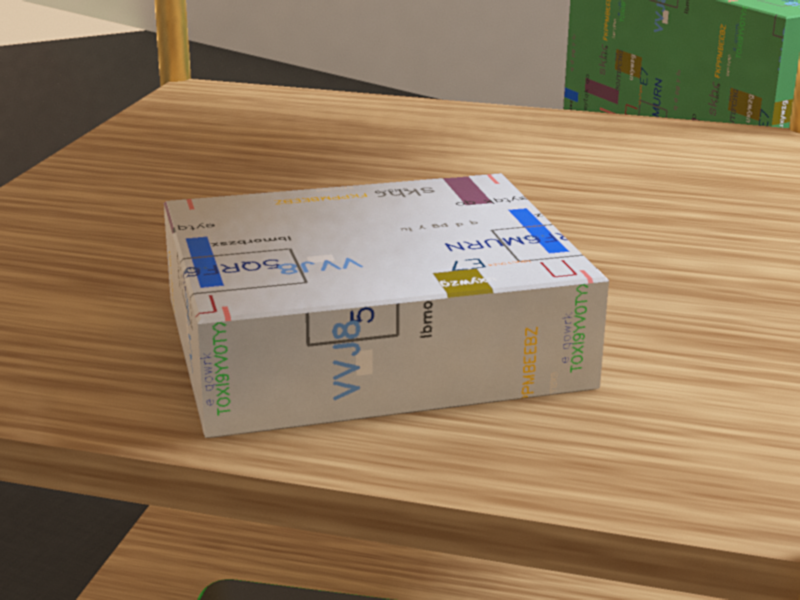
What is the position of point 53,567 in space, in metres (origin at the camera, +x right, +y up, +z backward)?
(-0.151, -0.116, -0.561)

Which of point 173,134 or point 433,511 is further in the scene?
point 173,134

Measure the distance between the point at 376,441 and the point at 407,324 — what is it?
0.088 feet

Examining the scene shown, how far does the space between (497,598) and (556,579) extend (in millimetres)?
29

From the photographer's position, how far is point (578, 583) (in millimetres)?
535

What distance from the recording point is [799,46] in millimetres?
608

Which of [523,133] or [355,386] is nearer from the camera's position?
[355,386]

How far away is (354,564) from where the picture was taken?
1.791 ft

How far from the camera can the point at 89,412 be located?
11.68 inches

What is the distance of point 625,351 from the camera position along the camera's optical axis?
0.327 m

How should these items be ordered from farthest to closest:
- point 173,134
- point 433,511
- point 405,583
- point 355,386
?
point 405,583 → point 173,134 → point 355,386 → point 433,511

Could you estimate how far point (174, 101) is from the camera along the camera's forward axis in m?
0.525

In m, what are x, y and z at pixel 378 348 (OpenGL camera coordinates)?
(-0.005, -0.011, -0.288)

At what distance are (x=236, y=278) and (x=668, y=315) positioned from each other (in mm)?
122

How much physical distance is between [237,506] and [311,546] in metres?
0.287

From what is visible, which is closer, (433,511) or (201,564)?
(433,511)

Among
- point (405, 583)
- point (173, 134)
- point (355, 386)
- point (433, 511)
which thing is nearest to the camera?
point (433, 511)

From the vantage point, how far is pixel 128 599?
52.3 cm

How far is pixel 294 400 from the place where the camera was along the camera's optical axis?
0.944 ft

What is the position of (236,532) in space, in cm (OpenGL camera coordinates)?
(-7.2, -10.2, -56.6)

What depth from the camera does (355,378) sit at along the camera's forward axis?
289 millimetres

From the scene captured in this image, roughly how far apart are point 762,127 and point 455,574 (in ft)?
0.722

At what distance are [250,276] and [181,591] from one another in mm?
271
